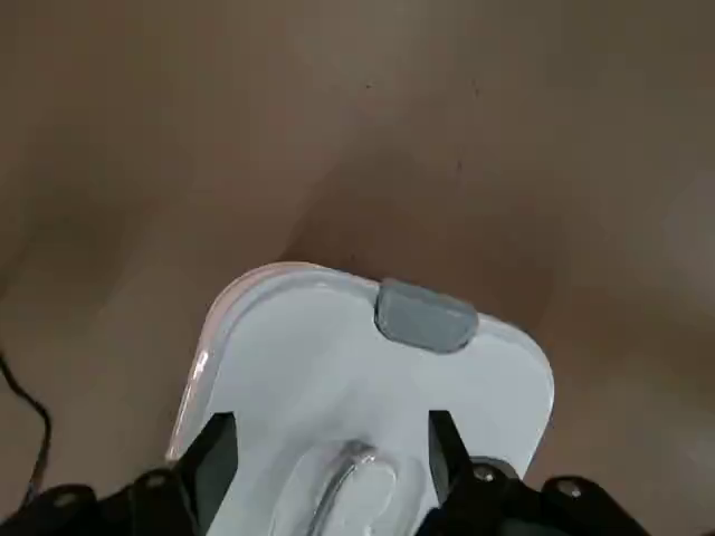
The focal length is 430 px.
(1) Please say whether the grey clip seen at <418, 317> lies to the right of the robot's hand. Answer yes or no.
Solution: Yes.
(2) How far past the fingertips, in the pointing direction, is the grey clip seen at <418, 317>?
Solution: 11.5 centimetres ahead.
